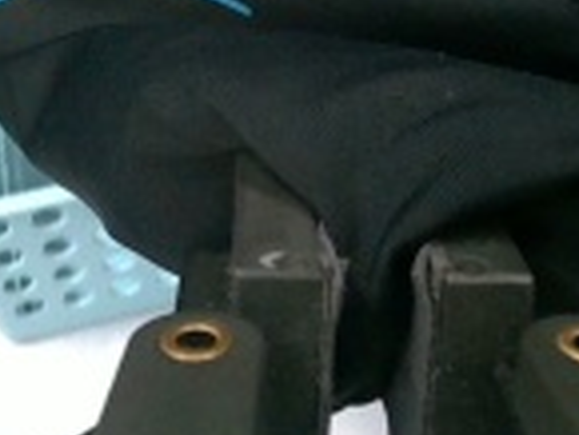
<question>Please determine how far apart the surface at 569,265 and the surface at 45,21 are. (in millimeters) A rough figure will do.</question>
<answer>90 millimetres.</answer>
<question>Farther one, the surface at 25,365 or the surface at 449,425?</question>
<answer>The surface at 25,365.</answer>
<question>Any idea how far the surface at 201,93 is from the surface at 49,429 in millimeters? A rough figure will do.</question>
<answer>204 millimetres.</answer>
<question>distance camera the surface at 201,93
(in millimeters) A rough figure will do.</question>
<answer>100 millimetres.</answer>
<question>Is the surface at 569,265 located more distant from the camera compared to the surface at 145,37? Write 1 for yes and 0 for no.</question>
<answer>0</answer>
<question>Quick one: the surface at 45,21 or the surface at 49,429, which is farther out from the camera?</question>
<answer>The surface at 49,429.</answer>
